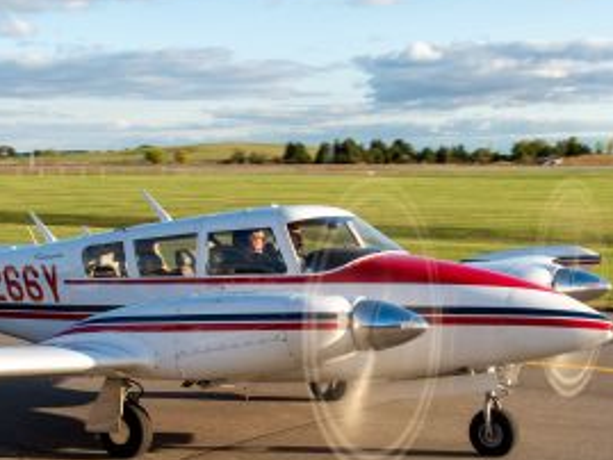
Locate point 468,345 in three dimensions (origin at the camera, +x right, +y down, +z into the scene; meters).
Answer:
(1.53, 1.11, 11.09)

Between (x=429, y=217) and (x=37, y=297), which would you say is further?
(x=429, y=217)

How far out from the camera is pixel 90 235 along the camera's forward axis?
13719 millimetres

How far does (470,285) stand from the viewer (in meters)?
11.2

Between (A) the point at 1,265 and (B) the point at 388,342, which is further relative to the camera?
(A) the point at 1,265

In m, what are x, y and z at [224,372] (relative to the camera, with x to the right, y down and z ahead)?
(-0.78, 1.36, 10.79)

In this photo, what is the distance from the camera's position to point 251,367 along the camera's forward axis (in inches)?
423

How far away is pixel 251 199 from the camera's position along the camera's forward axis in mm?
60557

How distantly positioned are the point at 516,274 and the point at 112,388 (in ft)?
15.9

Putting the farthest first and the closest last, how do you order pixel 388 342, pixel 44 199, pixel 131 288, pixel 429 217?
1. pixel 44 199
2. pixel 429 217
3. pixel 131 288
4. pixel 388 342

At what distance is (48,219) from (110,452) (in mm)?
37535

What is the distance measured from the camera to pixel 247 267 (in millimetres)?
11919

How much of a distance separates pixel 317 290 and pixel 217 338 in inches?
52.3

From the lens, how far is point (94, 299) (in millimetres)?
12881

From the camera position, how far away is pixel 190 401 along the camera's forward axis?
1383 centimetres

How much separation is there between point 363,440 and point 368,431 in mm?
418

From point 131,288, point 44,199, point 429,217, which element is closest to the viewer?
point 131,288

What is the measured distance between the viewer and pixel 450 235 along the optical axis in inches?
1503

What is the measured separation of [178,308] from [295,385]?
13.8 feet

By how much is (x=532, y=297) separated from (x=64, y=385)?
21.3ft

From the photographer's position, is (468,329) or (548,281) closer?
(468,329)

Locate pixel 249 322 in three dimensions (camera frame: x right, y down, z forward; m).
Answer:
(-0.54, 0.87, 10.68)

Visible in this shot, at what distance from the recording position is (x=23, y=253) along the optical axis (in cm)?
1358
